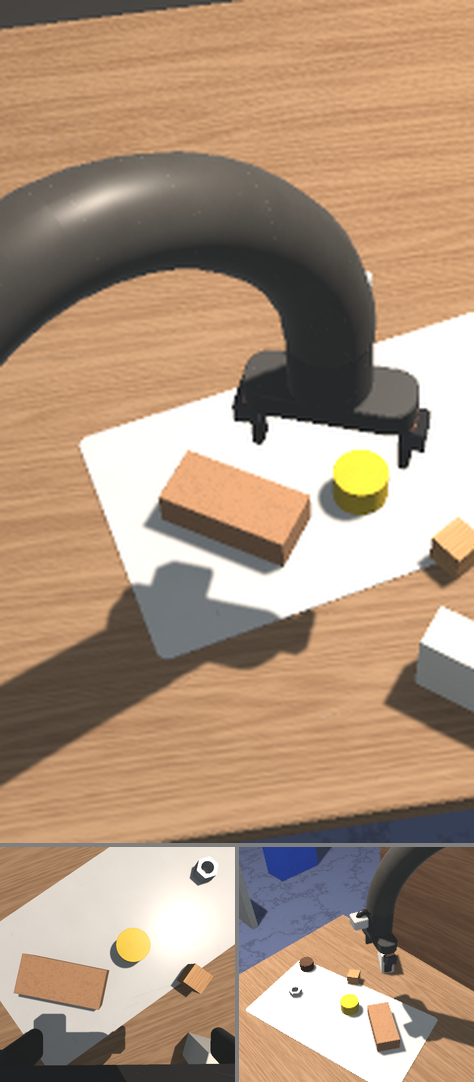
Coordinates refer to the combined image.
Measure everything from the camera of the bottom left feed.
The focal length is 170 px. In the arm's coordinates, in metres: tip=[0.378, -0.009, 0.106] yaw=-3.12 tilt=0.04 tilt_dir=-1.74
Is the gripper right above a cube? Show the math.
Cube: at (195, 978)
Where the gripper would land: (126, 997)
Error right in the image: about 0.102 m
Error up in the image: about 0.032 m
Image right, in the arm's axes = (cos(yaw), sin(yaw)) = (cos(-3.12), sin(-3.12)) = (-1.000, -0.022)
Image up, in the arm's axes = (-sin(yaw), cos(yaw)) = (0.022, -1.000)
Move = error right * image right + error up * image up = 0.102 * (-1.000, -0.022) + 0.032 * (0.022, -1.000) = (-0.101, -0.034) m
New position = tip + move = (0.378, -0.009) + (-0.101, -0.034) = (0.277, -0.043) m
Length of the move = sqrt((-0.101)^2 + (-0.034)^2) = 0.107 m
Lined up (within 0.02 m)? 0.107 >= 0.02, so no
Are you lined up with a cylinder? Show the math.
Cylinder: at (132, 945)
Where the gripper would land: (126, 997)
Error right in the image: about 0.010 m
Error up in the image: about 0.081 m
Image right, in the arm's axes = (cos(yaw), sin(yaw)) = (cos(-3.12), sin(-3.12)) = (-1.000, -0.022)
Image up, in the arm's axes = (-sin(yaw), cos(yaw)) = (0.022, -1.000)
Move = error right * image right + error up * image up = 0.010 * (-1.000, -0.022) + 0.081 * (0.022, -1.000) = (-0.008, -0.081) m
New position = tip + move = (0.378, -0.009) + (-0.008, -0.081) = (0.370, -0.090) m
Length of the move = sqrt((-0.008)^2 + (-0.081)^2) = 0.081 m
Lined up (within 0.02 m)? 0.081 >= 0.02, so no
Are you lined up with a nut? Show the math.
Nut: at (208, 865)
Where the gripper would land: (126, 997)
Error right in the image: about 0.136 m
Error up in the image: about 0.216 m
Image right, in the arm's axes = (cos(yaw), sin(yaw)) = (cos(-3.12), sin(-3.12)) = (-1.000, -0.022)
Image up, in the arm's axes = (-sin(yaw), cos(yaw)) = (0.022, -1.000)
Move = error right * image right + error up * image up = 0.136 * (-1.000, -0.022) + 0.216 * (0.022, -1.000) = (-0.131, -0.219) m
New position = tip + move = (0.378, -0.009) + (-0.131, -0.219) = (0.247, -0.228) m
Length of the move = sqrt((-0.131)^2 + (-0.219)^2) = 0.255 m
Lined up (within 0.02 m)? 0.255 >= 0.02, so no
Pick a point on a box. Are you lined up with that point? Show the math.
Box: at (61, 981)
Where the gripper would land: (126, 997)
Error right in the image: about -0.091 m
Error up in the image: about 0.029 m
Image right, in the arm's axes = (cos(yaw), sin(yaw)) = (cos(-3.12), sin(-3.12)) = (-1.000, -0.022)
Image up, in the arm's axes = (-sin(yaw), cos(yaw)) = (0.022, -1.000)
Move = error right * image right + error up * image up = -0.091 * (-1.000, -0.022) + 0.029 * (0.022, -1.000) = (0.092, -0.027) m
New position = tip + move = (0.378, -0.009) + (0.092, -0.027) = (0.470, -0.036) m
Length of the move = sqrt(0.092^2 + (-0.027)^2) = 0.096 m
Lined up (within 0.02 m)? 0.096 >= 0.02, so no
